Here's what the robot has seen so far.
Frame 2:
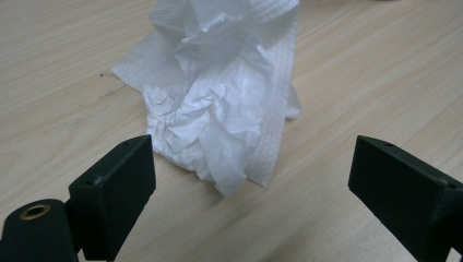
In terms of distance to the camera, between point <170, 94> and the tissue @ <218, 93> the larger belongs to point <170, 94>.
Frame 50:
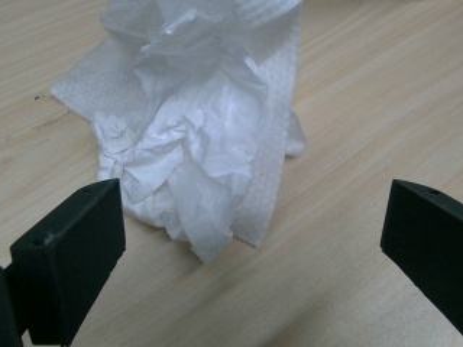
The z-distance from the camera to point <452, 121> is 18 cm.
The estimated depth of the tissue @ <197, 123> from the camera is 14 cm.
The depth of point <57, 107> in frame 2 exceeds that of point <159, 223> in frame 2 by 5 cm.
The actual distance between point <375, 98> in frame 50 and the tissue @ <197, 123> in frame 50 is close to 11 cm.
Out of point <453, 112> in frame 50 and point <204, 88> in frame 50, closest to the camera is point <204, 88> in frame 50.
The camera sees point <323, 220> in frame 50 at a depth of 15 cm.
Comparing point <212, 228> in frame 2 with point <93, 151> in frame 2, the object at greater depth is point <93, 151> in frame 2.
